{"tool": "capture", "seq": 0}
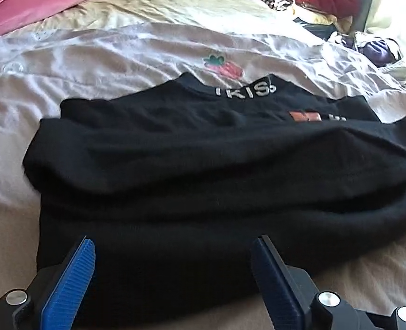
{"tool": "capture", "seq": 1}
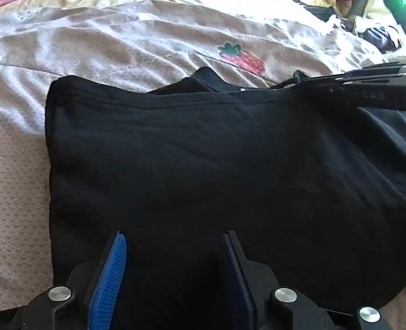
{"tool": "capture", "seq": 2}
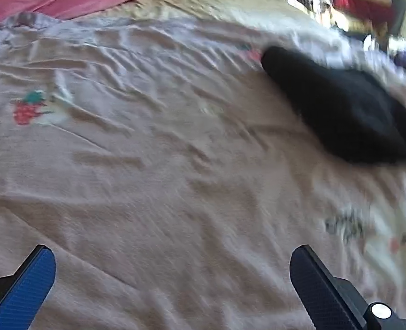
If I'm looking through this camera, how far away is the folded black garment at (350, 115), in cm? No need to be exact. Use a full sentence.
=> The camera is 29 cm from the folded black garment at (350, 115).
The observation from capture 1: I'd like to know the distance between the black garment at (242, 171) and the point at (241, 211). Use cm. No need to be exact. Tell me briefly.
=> They're about 3 cm apart.
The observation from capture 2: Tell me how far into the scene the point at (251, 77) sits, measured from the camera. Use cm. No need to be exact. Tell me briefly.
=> Its depth is about 45 cm.
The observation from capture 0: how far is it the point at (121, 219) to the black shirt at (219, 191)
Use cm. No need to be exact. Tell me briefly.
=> I get 6 cm.
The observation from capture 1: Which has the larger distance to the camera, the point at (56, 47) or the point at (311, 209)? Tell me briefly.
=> My answer is the point at (56, 47).
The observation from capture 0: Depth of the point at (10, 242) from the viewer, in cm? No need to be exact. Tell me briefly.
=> About 16 cm.
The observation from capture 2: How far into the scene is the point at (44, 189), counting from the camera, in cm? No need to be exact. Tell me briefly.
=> That's 22 cm.
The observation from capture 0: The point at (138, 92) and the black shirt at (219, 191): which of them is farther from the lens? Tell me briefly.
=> The point at (138, 92) is farther.
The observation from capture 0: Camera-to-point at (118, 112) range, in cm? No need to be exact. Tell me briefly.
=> Looks like 26 cm.
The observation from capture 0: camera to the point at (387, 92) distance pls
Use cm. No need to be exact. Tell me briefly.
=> Close to 45 cm.
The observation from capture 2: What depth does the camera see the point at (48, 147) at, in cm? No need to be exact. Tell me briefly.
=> Close to 27 cm.
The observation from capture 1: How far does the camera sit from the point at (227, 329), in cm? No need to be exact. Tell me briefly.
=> Roughly 12 cm from the viewpoint.
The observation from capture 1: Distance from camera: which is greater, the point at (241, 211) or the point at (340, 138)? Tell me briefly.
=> The point at (340, 138) is more distant.
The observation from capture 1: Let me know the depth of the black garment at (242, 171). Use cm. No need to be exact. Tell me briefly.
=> About 18 cm.
